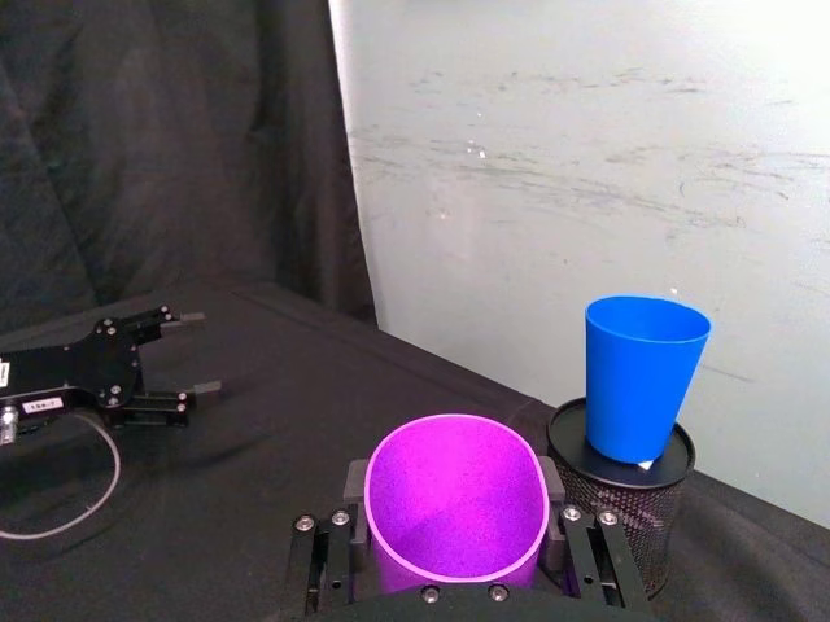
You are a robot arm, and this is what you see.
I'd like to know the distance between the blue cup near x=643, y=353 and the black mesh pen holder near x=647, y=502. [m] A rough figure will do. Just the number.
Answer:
0.09
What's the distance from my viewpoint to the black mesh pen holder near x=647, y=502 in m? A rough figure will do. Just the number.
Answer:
0.27
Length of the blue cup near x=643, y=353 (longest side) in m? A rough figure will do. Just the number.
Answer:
0.09
